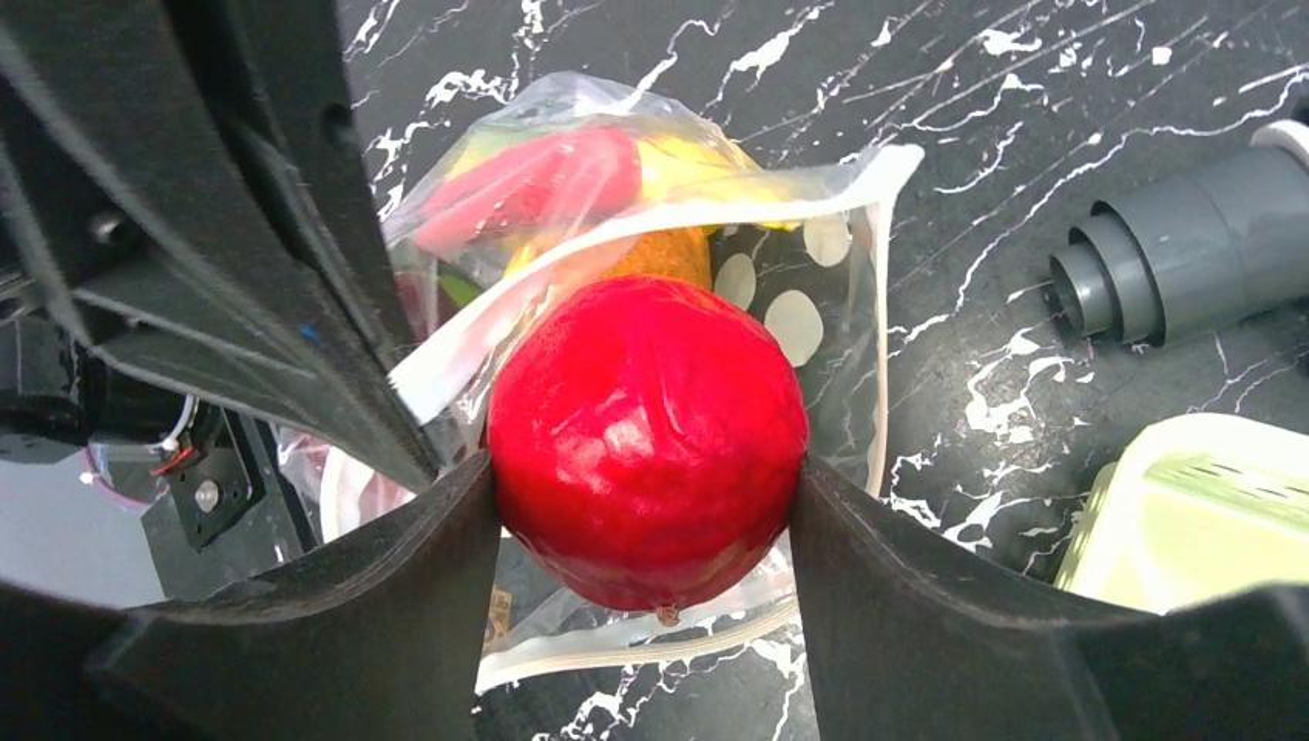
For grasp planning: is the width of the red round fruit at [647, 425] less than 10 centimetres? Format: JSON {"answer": true}
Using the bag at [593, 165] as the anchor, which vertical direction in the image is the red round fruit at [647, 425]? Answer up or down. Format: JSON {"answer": "down"}
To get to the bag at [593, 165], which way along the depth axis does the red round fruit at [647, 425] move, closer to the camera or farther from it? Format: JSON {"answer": "farther"}
